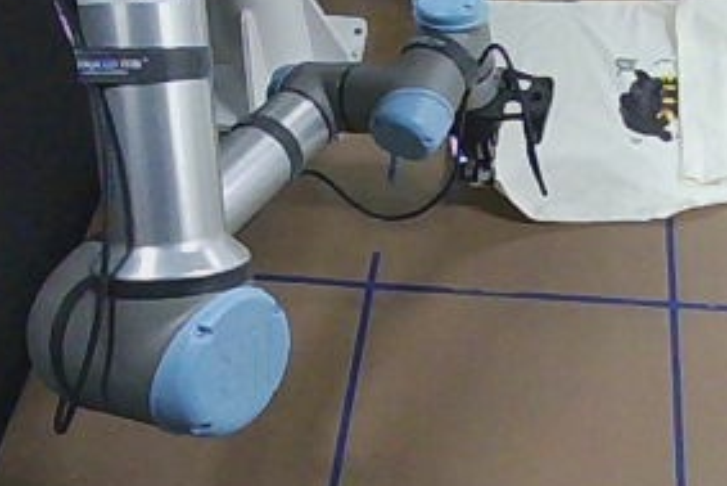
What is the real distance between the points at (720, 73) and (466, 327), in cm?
61.9
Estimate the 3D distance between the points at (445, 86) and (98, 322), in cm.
43.6
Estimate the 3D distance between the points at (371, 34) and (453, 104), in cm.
62.9
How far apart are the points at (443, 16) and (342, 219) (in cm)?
42.2
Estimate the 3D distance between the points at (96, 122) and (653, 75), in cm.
101.2
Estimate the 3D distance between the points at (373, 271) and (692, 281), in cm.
42.4
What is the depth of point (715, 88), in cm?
146.2
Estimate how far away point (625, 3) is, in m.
1.584
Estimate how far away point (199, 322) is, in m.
0.665
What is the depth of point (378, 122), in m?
0.955
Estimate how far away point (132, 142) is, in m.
0.651
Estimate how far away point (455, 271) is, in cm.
126.6
